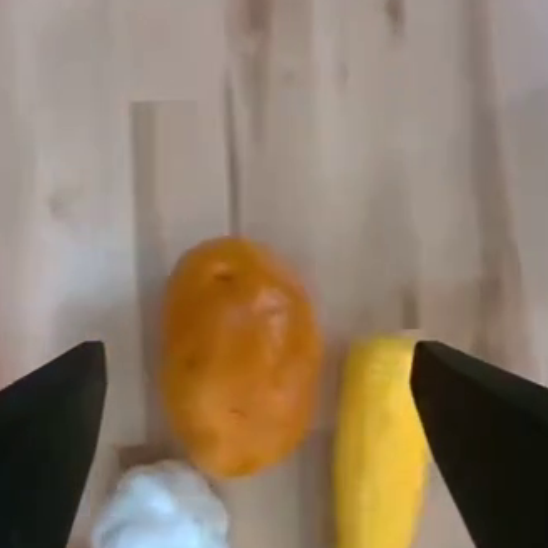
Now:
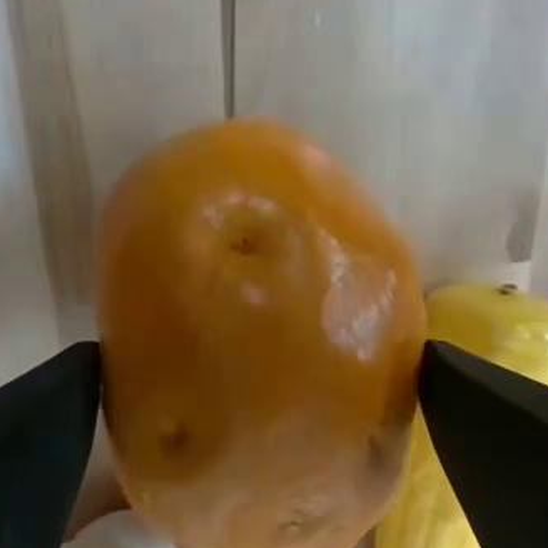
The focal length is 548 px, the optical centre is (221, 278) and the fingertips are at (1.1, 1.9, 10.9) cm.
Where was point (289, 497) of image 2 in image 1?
[236, 392]
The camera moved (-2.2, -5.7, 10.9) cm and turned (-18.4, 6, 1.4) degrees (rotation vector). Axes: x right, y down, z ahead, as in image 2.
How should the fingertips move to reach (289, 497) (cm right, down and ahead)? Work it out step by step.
Same point in image 1: (236, 392)
Lens distortion: small
With the camera's turn undone = (236, 392) rotated by (18.4, -6, -1.4) degrees = (179, 214)
Shift in y = 214 - 497 = -283 px
Pixels from centre = 214 - 278 = -64 px
Depth = (focal length × move down - pixels from centre × move ahead) / shift = (548 × (-5.7) - (-64) × 10.9) / (-283) = (-3123.6 - (-697.6)) / (-283) = -2426 / (-283) = 8.6 cm
Right of the camera = (x - centre x) × depth / focal length = (289 - 221) × 8.6 / 548 = 1.1 cm
Down from the camera = (y - centre y) × depth / focal length = (497 - 278) × 8.6 / 548 = 3.4 cm
From the fingertips = (right, down, depth) - fingertips = (1.1, 3.4, 8.6) - (1.1, 1.9, 10.9) = (0.0, 1.5, -2.3) cm
Between the fingers? maybe
